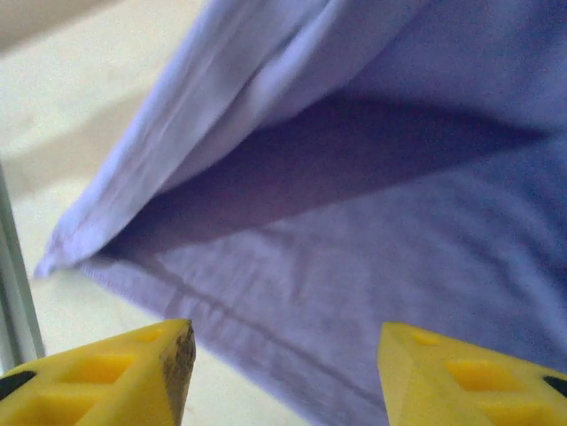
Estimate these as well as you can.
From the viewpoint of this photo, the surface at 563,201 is 9in away.
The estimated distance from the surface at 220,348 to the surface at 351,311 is 3in.
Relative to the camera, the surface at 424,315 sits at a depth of 8in.
